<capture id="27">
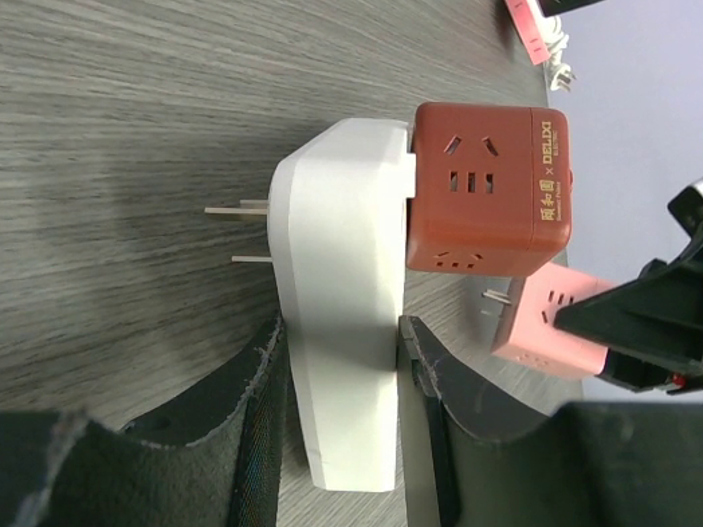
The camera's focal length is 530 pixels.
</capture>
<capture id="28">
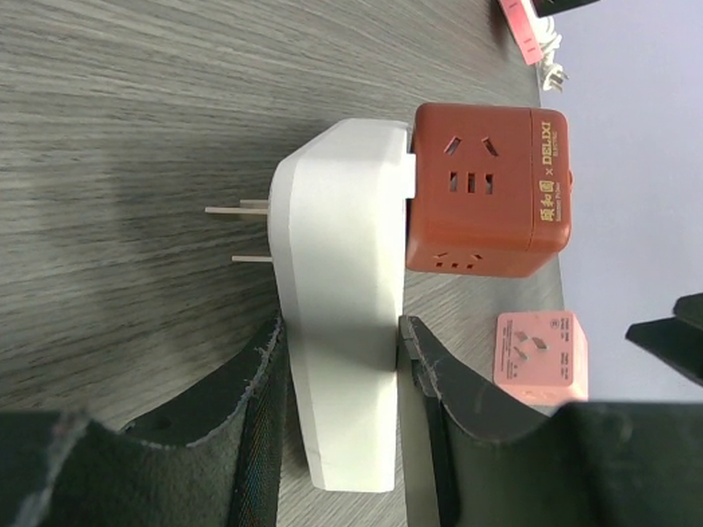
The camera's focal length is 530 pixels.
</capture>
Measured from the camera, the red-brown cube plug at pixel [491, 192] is 186 mm away.
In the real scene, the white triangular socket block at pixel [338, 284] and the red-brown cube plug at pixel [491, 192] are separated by 81 mm, point to point.
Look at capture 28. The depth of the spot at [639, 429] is 33 mm.
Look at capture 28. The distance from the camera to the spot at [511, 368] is 397 mm.
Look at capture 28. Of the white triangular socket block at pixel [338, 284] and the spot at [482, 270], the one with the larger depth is the spot at [482, 270].
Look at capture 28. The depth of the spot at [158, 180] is 158 mm.
